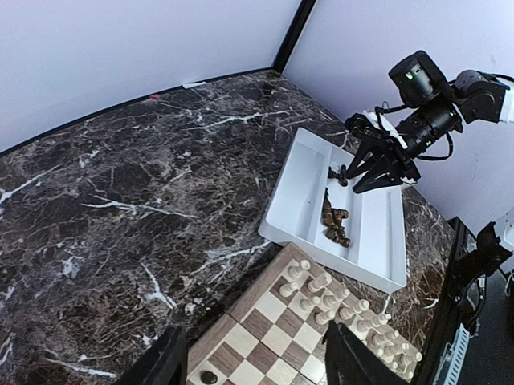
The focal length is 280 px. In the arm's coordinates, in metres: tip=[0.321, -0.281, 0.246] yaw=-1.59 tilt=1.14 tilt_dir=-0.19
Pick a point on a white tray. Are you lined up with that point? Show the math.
White tray: at (373, 260)
Where the gripper would land if lowered vertically: (187, 368)
Gap right in the image ≈ 0.304 m
Gap up in the image ≈ 0.175 m
Image right, in the arm's axes = (cos(yaw), sin(yaw)) = (cos(-1.59), sin(-1.59)) = (-0.019, -1.000)
Image up, in the arm's axes = (-sin(yaw), cos(yaw)) = (1.000, -0.019)
Move = gap right × image right + gap up × image up = 0.304 × (-0.019, -1.000) + 0.175 × (1.000, -0.019) = (0.169, -0.307) m
Target = tip + move = (0.321, -0.281) + (0.169, -0.307) = (0.490, -0.588) m
Distance to move = √(0.169² + (-0.307)²) = 0.350 m
Lined up (within 0.02 m)? 0.350 ≥ 0.02, so no
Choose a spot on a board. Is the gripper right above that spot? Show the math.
Board: at (267, 338)
Where the gripper would land if lowered vertically: (187, 368)
Gap right in the image ≈ 0.086 m
Gap up in the image ≈ 0.039 m
Image right, in the arm's axes = (cos(yaw), sin(yaw)) = (cos(-1.59), sin(-1.59)) = (-0.019, -1.000)
Image up, in the arm's axes = (-sin(yaw), cos(yaw)) = (1.000, -0.019)
Move = gap right × image right + gap up × image up = 0.086 × (-0.019, -1.000) + 0.039 × (1.000, -0.019) = (0.037, -0.087) m
Target = tip + move = (0.321, -0.281) + (0.037, -0.087) = (0.358, -0.368) m
Distance to move = √(0.037² + (-0.087)²) = 0.095 m
Lined up (within 0.02 m)? 0.095 ≥ 0.02, so no
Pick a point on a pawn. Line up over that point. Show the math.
Pawn: at (287, 289)
Where the gripper would land if lowered vertically: (187, 368)
Gap right in the image ≈ 0.114 m
Gap up in the image ≈ 0.102 m
Image right, in the arm's axes = (cos(yaw), sin(yaw)) = (cos(-1.59), sin(-1.59)) = (-0.019, -1.000)
Image up, in the arm's axes = (-sin(yaw), cos(yaw)) = (1.000, -0.019)
Move = gap right × image right + gap up × image up = 0.114 × (-0.019, -1.000) + 0.102 × (1.000, -0.019) = (0.100, -0.116) m
Target = tip + move = (0.321, -0.281) + (0.100, -0.116) = (0.421, -0.397) m
Distance to move = √(0.100² + (-0.116)²) = 0.153 m
Lined up already (within 0.02 m)? 0.153 ≥ 0.02, so no
